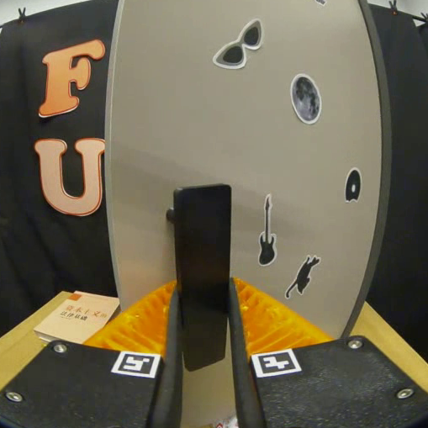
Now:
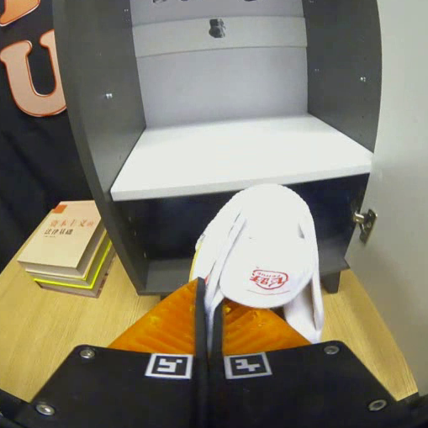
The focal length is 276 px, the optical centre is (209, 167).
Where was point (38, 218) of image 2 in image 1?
[48, 295]
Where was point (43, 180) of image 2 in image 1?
[57, 266]
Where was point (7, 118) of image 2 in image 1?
[33, 204]
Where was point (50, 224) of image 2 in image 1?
[65, 307]
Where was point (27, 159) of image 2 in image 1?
[46, 244]
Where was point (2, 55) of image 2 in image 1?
[37, 147]
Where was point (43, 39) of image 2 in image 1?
[78, 144]
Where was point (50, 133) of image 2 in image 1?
[72, 230]
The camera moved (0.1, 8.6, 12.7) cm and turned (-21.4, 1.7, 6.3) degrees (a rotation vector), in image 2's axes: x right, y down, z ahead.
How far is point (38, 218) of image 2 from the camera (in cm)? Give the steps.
In image 1: (48, 295)
Lens distortion: too large to triangulate
Depth ≈ 81.0 cm
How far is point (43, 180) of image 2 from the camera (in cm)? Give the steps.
In image 1: (57, 266)
Lens distortion: too large to triangulate
Depth ≈ 77.3 cm
